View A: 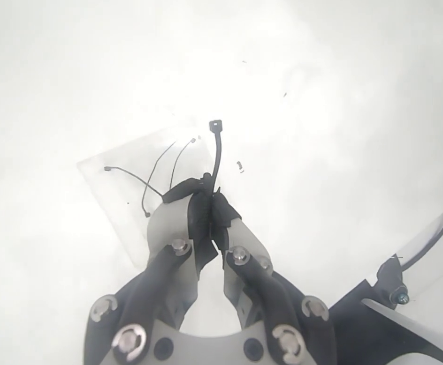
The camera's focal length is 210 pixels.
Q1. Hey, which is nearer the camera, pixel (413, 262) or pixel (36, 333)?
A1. pixel (36, 333)

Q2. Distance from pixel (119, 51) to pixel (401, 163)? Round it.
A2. 12 inches

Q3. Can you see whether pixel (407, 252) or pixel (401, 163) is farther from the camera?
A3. pixel (407, 252)

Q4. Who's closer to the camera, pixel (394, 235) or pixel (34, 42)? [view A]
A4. pixel (34, 42)

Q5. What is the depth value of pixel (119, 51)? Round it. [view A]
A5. 7 inches

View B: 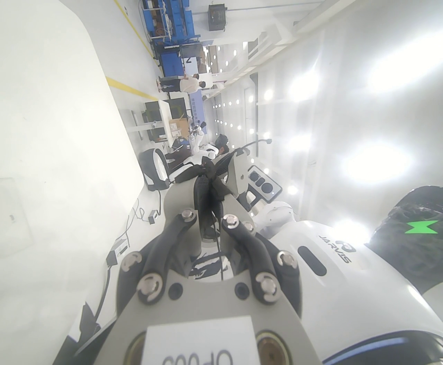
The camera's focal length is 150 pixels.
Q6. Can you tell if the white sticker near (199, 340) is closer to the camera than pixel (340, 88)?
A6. yes

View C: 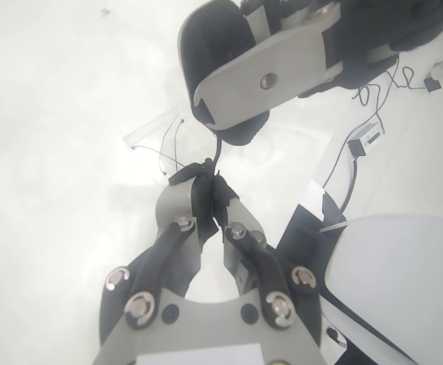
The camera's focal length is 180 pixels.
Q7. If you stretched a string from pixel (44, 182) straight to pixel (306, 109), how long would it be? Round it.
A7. 17 inches

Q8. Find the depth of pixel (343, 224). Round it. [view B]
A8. 144 inches

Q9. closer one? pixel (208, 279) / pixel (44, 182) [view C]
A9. pixel (44, 182)

